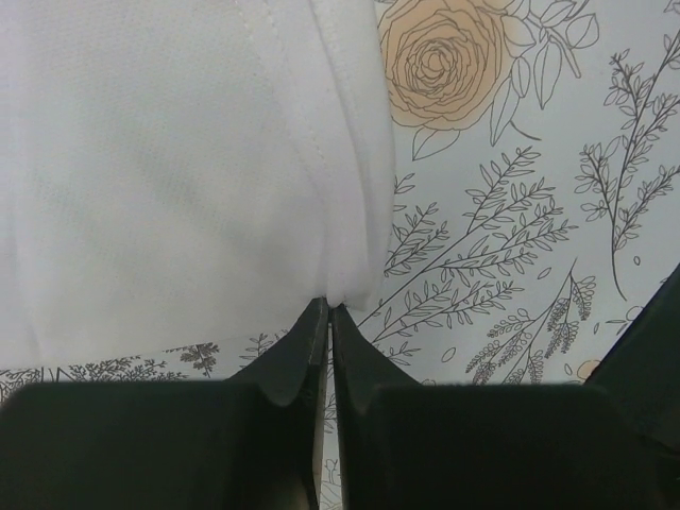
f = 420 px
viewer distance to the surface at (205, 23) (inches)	4.3
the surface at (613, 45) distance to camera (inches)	4.6
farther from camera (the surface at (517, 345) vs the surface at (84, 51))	surface at (517, 345)
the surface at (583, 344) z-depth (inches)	6.5
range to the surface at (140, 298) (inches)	5.6
